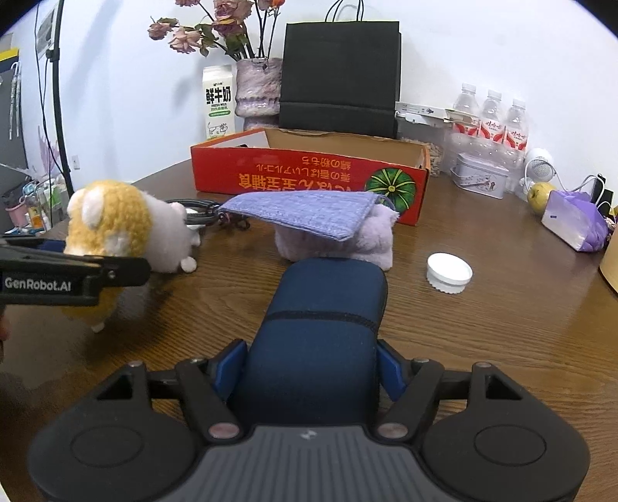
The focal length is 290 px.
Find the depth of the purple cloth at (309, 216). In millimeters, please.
190 millimeters
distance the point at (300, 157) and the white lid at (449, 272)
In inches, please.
8.6 inches
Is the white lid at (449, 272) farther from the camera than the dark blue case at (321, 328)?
yes
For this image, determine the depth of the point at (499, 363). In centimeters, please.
16.2 centimeters
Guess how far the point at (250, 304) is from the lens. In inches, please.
8.2 inches
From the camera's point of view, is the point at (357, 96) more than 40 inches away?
no
